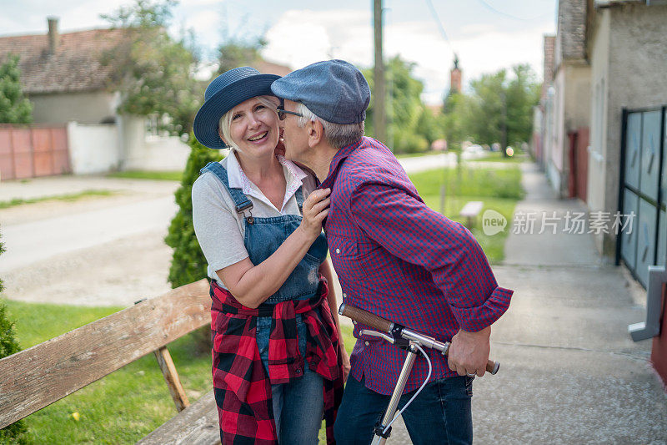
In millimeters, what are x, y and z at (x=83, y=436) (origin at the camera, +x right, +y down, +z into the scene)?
(-1607, 1374, 3902)

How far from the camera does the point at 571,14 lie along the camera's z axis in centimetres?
1803

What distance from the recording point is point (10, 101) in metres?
27.6

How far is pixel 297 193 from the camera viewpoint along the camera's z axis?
7.90 ft

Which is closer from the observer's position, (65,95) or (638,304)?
(638,304)

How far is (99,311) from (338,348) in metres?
4.90

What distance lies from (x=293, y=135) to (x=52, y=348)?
1.56 m

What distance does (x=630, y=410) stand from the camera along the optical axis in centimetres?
397

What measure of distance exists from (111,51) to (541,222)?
21673 mm

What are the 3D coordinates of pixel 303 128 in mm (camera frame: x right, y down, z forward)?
(-100, -317, 2043)

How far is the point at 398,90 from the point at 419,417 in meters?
71.6

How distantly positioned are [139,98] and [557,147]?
1798 cm

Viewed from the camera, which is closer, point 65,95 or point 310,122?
point 310,122

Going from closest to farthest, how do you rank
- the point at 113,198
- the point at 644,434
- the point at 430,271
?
the point at 430,271 → the point at 644,434 → the point at 113,198

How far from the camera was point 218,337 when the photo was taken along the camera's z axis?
92.5 inches

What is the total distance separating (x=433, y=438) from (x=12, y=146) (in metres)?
25.6

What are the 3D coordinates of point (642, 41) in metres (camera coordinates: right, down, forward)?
(4.16, -2.44, 8.16)

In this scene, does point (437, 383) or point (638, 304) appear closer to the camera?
point (437, 383)

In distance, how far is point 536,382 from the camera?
14.8 feet

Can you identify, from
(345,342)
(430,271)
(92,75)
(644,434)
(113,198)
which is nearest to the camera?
(430,271)

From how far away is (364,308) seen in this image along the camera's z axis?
6.78ft

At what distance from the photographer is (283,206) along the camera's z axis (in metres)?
2.32

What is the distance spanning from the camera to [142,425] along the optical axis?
4078 millimetres
